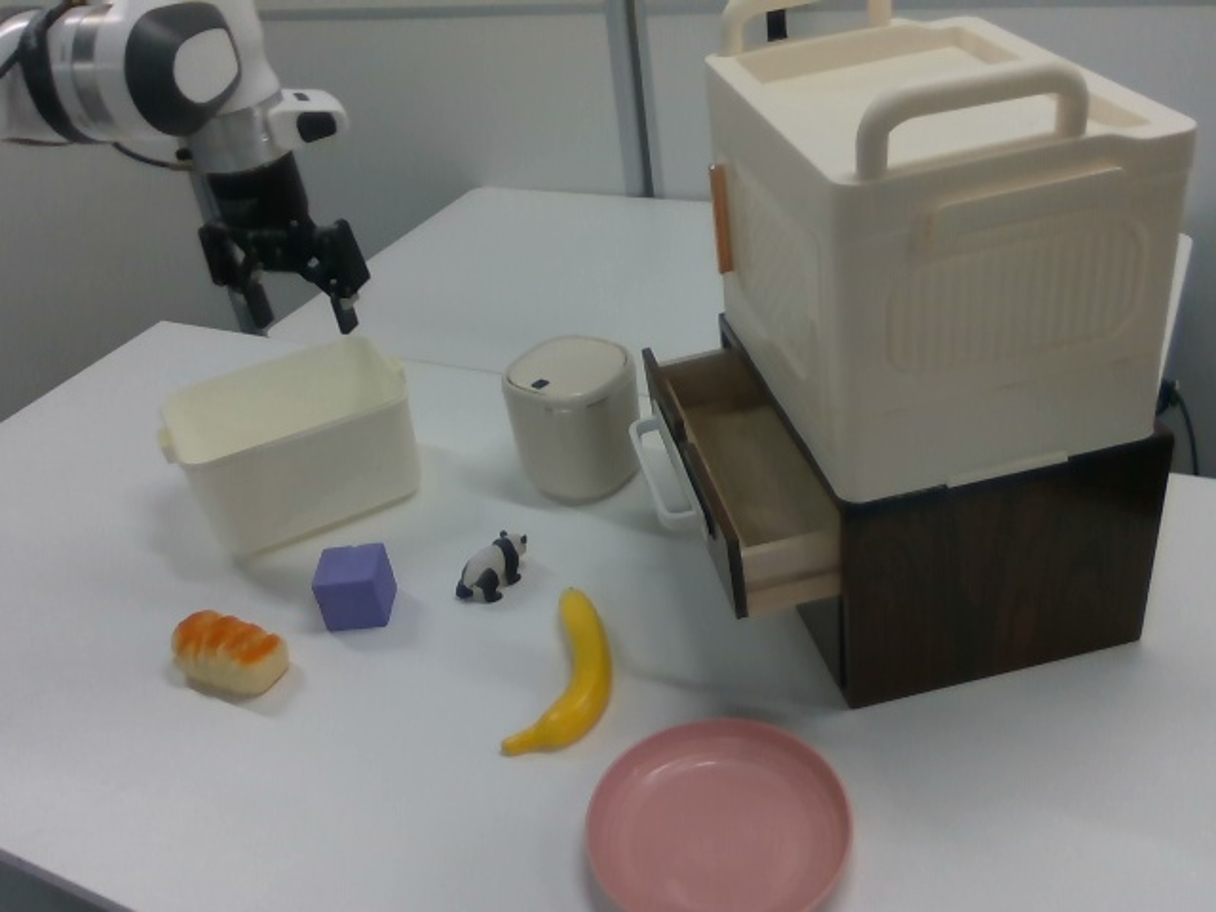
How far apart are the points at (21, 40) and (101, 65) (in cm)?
7.5
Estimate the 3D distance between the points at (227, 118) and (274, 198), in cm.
7.7
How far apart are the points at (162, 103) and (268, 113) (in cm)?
12.3
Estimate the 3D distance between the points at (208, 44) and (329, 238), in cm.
19.3
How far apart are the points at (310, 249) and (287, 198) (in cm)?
5.1
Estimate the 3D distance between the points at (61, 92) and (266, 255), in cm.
23.4
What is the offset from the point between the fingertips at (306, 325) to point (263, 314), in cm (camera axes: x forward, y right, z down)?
0.7, -4.3, -1.2
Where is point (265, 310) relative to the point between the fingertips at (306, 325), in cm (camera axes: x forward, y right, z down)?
1.0, -4.2, -1.5
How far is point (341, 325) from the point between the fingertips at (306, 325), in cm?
4.8
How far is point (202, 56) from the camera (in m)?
0.833
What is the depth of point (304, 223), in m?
0.995
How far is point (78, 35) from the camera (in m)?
0.807
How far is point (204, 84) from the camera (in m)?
0.837
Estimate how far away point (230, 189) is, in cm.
95.3
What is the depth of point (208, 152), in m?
0.929
